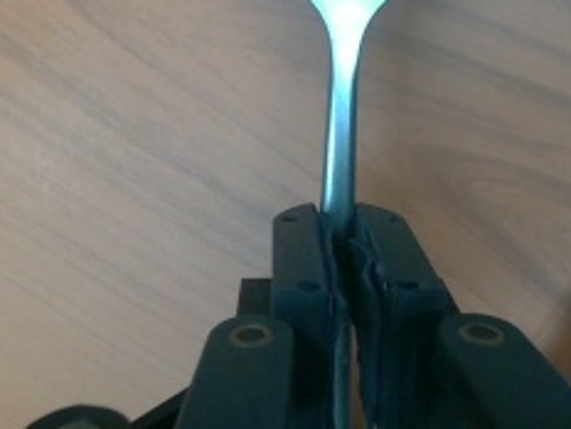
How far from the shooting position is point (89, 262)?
144 millimetres

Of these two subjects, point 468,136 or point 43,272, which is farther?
point 43,272

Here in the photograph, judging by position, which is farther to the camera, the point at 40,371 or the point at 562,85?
the point at 40,371

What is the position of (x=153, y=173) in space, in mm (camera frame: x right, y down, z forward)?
(-33, -10, 135)

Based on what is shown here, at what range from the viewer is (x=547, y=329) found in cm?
11.8

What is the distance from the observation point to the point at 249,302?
8.6cm

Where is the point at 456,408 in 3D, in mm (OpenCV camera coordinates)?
(20, 23, 62)

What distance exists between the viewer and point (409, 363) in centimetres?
7.4

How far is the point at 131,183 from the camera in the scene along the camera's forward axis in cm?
13.6

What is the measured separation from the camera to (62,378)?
6.03 inches

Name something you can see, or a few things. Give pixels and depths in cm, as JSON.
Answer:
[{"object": "polished metal fork", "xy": [348, 70], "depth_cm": 8.6}]

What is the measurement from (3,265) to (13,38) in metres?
0.062

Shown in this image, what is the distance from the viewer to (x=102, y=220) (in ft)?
0.461

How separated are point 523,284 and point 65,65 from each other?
12.1cm

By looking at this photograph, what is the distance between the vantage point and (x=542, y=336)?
119 millimetres

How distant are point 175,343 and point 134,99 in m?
0.064

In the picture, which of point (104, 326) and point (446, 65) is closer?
point (446, 65)

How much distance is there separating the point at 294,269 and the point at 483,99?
62 millimetres
